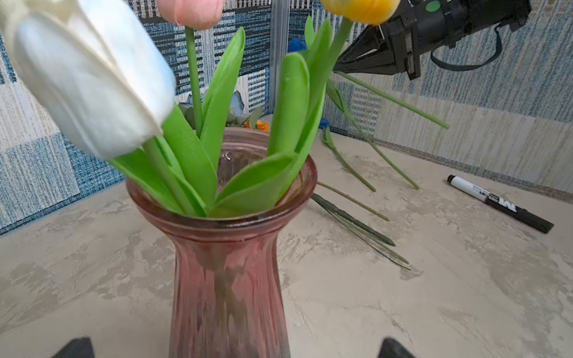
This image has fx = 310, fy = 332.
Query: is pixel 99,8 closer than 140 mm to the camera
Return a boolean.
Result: true
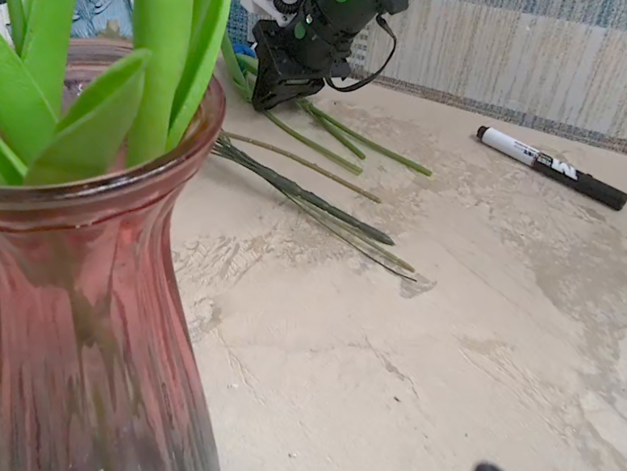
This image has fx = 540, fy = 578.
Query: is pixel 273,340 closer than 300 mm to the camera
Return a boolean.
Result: false
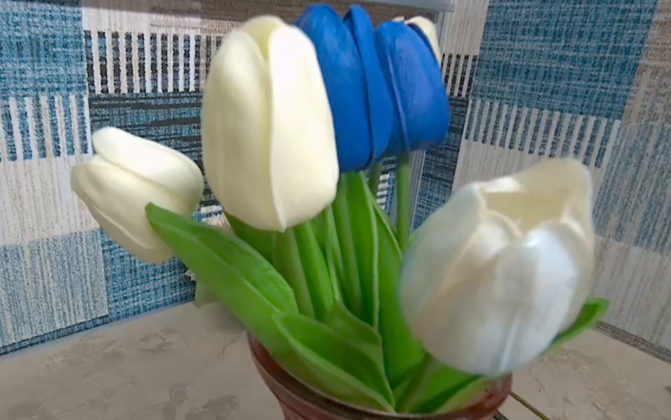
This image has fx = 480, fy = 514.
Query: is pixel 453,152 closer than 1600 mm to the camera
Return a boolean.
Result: true
